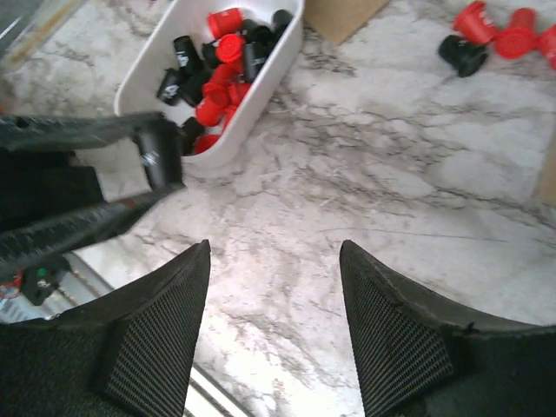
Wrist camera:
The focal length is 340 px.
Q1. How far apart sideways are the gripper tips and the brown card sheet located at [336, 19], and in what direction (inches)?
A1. 3.0 right

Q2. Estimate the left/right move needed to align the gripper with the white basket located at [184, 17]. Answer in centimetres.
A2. 11.6 left

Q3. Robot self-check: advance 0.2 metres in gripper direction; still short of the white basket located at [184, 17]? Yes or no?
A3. yes

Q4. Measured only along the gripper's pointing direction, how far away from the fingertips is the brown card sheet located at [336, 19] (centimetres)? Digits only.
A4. 36.9

